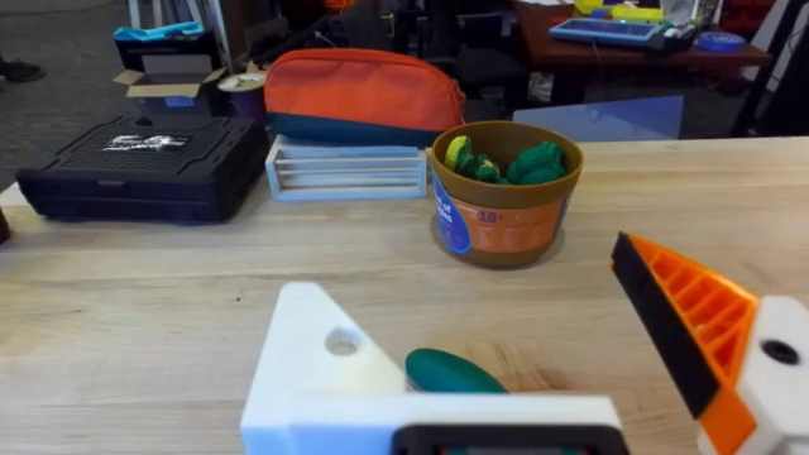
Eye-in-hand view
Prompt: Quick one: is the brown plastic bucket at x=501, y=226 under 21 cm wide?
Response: Yes

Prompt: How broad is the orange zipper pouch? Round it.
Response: Approximately 11 cm

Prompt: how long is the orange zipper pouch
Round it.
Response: Approximately 25 cm

